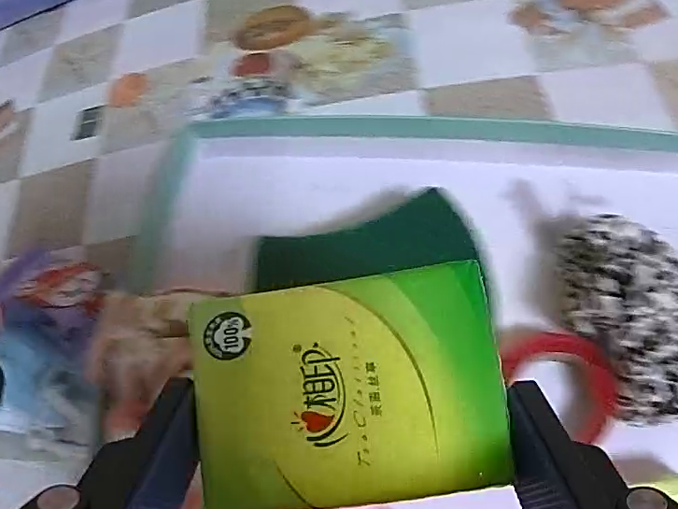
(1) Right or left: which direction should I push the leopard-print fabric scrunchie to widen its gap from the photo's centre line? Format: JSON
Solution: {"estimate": "right"}
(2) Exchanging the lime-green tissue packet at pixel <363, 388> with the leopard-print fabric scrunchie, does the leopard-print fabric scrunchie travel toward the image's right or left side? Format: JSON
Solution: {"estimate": "left"}
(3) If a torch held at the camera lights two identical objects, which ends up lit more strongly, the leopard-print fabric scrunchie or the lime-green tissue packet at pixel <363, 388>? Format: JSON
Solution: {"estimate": "the lime-green tissue packet"}
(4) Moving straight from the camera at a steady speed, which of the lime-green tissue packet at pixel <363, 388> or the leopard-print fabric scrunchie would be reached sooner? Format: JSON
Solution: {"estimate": "the lime-green tissue packet"}
